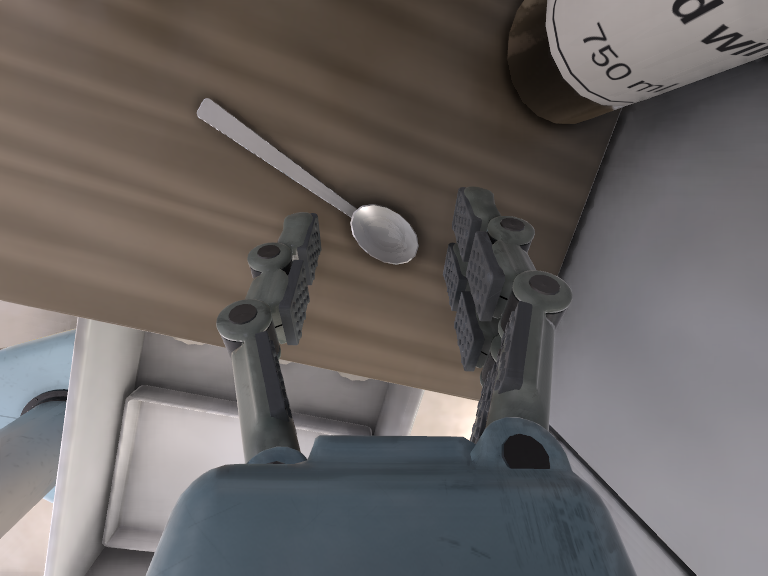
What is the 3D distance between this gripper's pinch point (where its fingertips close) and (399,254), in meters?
0.057

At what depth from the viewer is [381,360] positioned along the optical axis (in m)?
0.219

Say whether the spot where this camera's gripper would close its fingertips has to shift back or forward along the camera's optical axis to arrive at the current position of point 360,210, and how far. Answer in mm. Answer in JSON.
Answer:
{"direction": "forward", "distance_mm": 46}

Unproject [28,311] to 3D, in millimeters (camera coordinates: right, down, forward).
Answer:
(-1036, 69, 1014)

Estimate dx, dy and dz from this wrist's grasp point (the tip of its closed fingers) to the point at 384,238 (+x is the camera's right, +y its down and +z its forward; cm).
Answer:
(0.0, -1.0, 5.6)

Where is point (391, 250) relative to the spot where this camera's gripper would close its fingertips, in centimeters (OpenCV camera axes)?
(0.4, -0.3, 5.7)

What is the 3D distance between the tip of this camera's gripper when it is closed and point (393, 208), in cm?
6.1

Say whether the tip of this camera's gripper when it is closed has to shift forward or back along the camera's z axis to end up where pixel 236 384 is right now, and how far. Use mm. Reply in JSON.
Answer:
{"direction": "back", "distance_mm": 55}

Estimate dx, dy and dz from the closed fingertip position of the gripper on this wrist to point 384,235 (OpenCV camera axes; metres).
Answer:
(0.000, -0.012, 0.056)

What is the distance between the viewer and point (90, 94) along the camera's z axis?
170 millimetres

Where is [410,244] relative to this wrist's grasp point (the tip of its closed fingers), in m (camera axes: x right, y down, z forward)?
(0.015, -0.006, 0.055)

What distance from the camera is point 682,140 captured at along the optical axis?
16.3 cm

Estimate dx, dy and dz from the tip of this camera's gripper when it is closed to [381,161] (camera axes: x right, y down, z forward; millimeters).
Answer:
(-2, -52, 48)

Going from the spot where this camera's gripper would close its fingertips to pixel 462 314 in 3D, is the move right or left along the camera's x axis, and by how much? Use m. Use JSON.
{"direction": "right", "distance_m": 0.028}

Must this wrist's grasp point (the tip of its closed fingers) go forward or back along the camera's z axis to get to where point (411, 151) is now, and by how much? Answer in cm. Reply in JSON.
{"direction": "forward", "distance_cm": 4.9}

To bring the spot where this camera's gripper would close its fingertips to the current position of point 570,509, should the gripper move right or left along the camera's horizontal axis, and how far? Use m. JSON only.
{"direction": "right", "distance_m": 0.026}

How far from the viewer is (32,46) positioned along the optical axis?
0.536 ft

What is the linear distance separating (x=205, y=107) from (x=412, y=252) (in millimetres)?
129
